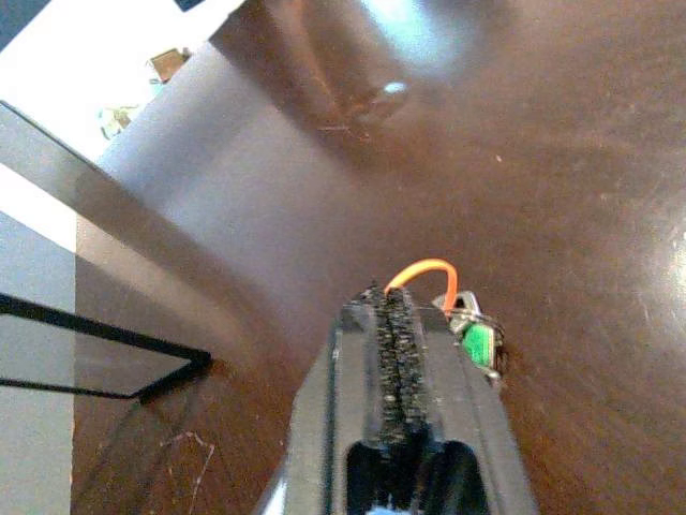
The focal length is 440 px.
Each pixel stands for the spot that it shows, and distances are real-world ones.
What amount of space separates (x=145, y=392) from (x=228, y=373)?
7.0cm

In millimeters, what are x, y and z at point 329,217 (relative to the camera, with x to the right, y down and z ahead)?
(-6, -16, 219)

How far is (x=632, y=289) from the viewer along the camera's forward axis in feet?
0.390

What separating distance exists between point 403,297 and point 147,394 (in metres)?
0.195

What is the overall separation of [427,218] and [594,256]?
66 millimetres

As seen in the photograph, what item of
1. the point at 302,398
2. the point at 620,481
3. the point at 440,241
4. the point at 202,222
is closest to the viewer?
the point at 302,398

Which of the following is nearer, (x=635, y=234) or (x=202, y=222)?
(x=635, y=234)

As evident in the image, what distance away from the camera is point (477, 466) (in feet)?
0.208

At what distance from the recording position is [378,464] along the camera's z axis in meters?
0.065

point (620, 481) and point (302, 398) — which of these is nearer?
point (302, 398)

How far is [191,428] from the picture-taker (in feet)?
0.648

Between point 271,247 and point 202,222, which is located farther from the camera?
point 202,222

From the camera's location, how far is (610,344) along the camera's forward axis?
11.5 centimetres

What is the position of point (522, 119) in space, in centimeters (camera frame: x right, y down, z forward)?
(7.4, -5.3, 17.8)

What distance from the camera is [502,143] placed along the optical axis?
178 mm

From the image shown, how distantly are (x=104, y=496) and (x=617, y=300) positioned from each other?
0.235m

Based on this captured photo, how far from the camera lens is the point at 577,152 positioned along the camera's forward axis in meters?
0.154

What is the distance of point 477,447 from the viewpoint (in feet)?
0.214

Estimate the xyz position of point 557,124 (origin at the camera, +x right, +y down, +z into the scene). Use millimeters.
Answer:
(83, -47, 166)

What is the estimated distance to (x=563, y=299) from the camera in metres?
0.128

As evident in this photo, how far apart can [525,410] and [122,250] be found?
358 millimetres

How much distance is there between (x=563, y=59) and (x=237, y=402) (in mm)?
202

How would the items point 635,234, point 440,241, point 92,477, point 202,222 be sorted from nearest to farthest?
1. point 635,234
2. point 440,241
3. point 92,477
4. point 202,222
